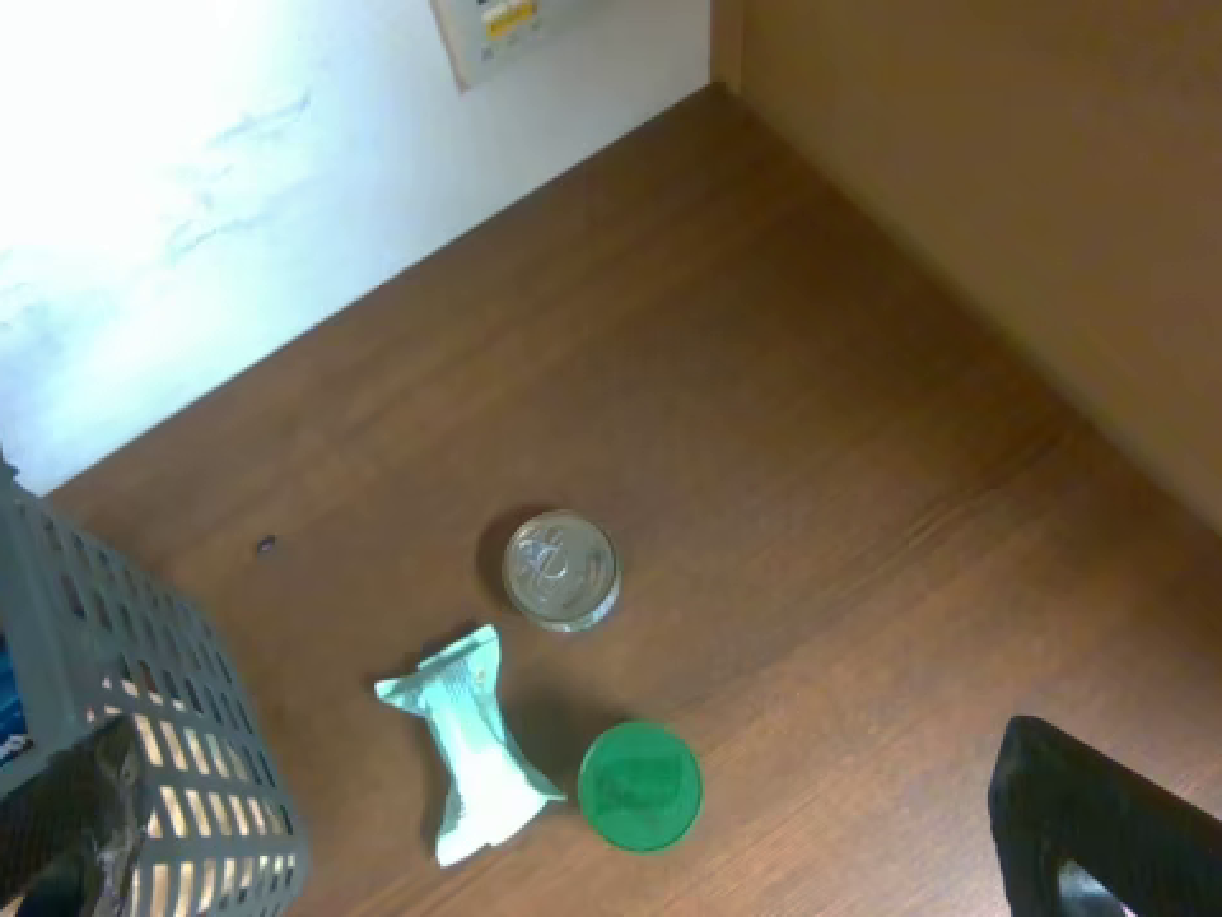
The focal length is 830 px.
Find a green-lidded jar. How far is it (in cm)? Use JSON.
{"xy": [642, 773], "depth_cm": 43.6}
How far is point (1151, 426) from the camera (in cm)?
52.6
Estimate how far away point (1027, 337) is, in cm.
57.8
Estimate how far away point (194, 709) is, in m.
0.42
